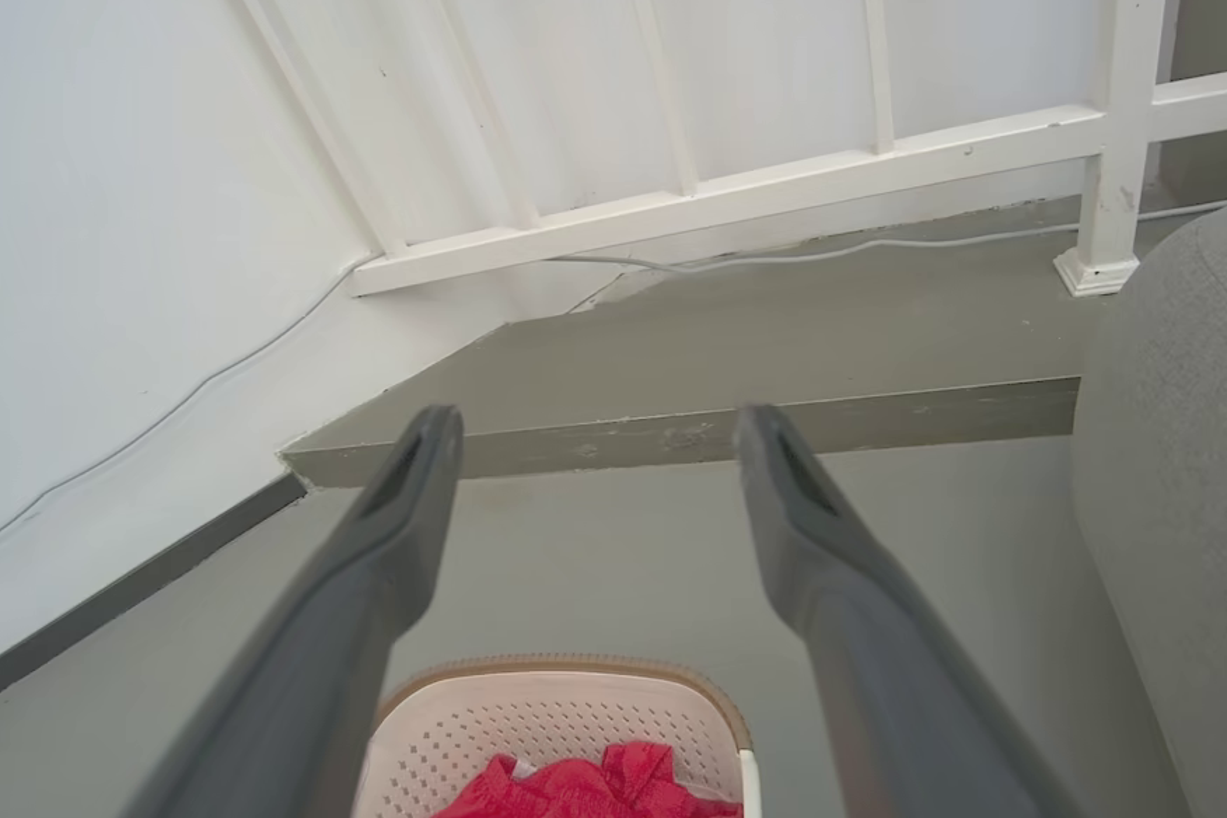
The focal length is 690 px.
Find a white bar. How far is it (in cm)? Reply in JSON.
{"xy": [1051, 136], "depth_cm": 60.9}
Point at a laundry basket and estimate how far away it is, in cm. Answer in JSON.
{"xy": [546, 710], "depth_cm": 49.8}
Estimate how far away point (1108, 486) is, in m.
0.40
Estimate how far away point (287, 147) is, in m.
0.80
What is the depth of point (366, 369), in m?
0.96
